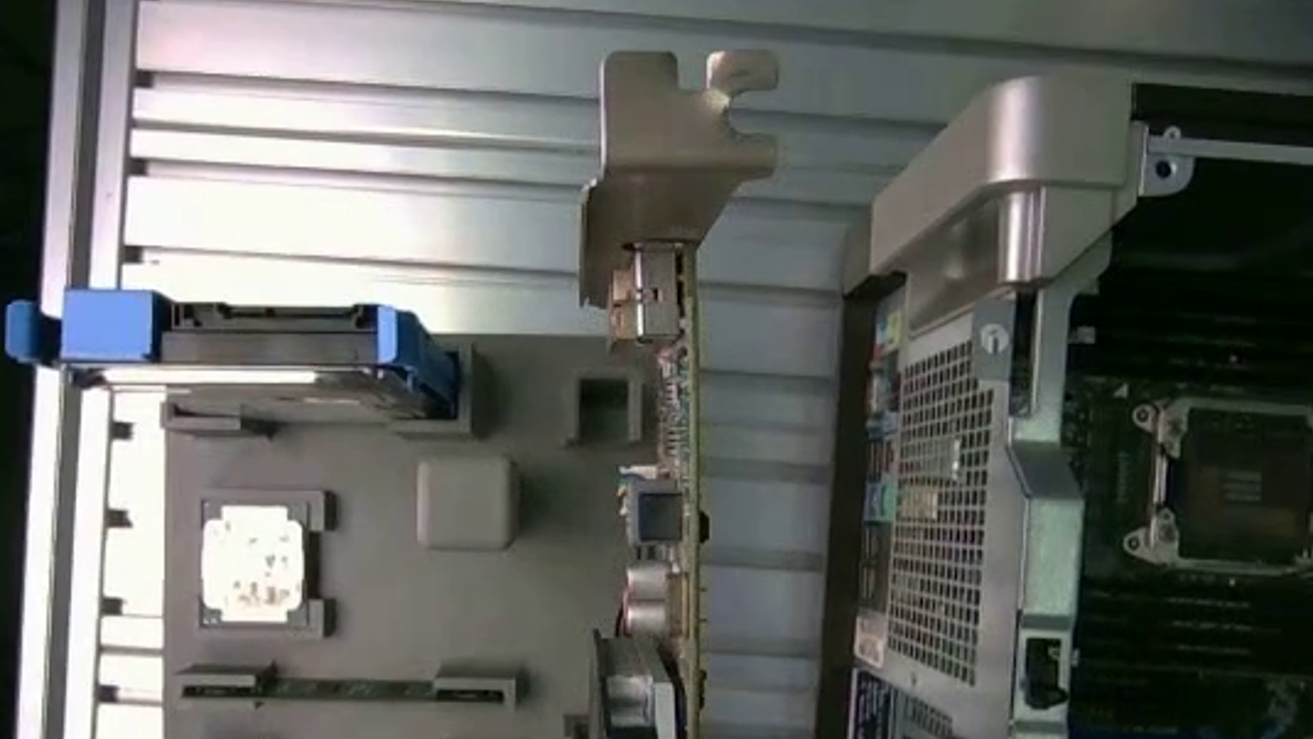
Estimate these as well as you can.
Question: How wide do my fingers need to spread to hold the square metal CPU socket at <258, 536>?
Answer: 4.9 cm

